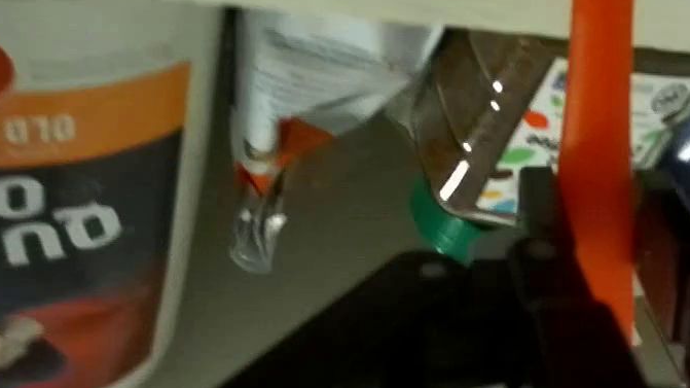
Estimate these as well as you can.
The point at (554, 281) has a depth from the camera of 4.6 in.
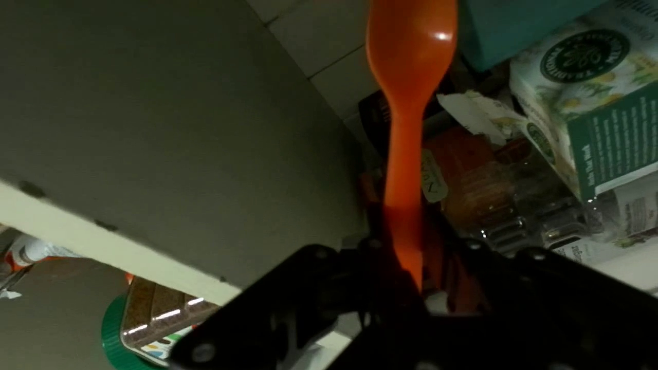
The point at (88, 248) has a depth from the camera of 5.5 in.
